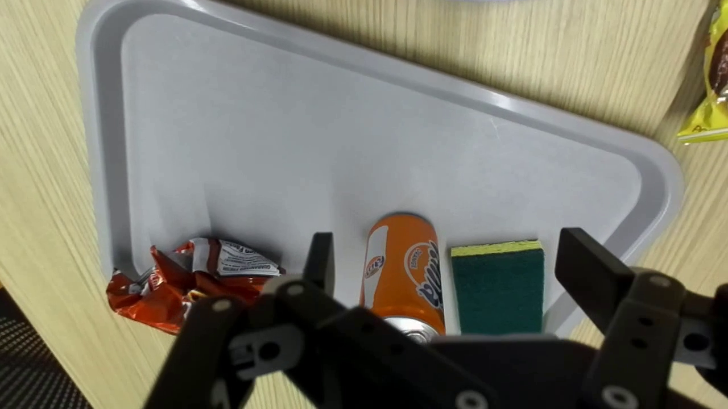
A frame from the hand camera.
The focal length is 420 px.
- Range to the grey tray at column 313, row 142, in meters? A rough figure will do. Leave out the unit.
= 0.29
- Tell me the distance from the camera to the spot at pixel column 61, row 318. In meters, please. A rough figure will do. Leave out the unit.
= 0.42
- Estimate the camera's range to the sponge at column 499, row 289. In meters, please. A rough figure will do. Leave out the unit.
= 0.34
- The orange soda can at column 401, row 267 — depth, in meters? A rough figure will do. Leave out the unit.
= 0.27
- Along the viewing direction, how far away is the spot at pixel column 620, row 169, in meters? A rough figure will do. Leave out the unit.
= 0.28
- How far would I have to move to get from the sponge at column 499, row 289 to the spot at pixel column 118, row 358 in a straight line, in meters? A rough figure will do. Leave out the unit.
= 0.41
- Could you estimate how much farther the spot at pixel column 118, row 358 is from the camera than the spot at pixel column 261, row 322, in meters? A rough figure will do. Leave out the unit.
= 0.34
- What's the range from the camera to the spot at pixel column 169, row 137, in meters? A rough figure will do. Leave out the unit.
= 0.30
